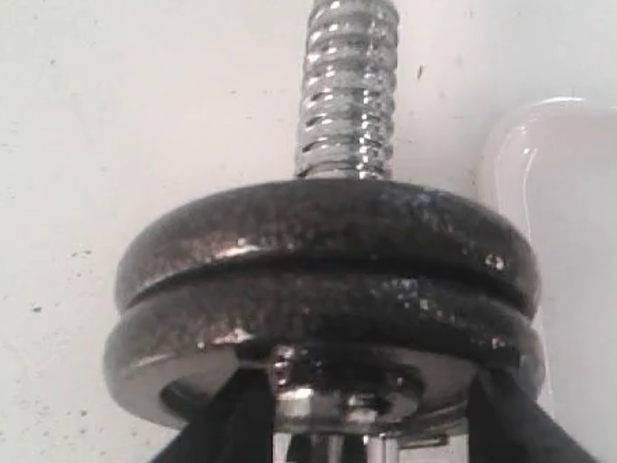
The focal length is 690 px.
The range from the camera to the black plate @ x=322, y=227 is 11.4 centimeters.
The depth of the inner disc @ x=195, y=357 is 11.6 centimeters.
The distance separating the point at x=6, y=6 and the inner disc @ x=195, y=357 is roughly 15.9 centimeters.
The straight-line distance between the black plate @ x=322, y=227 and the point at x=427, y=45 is 14.8 centimeters.
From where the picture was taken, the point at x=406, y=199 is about 11.7 centimeters away.
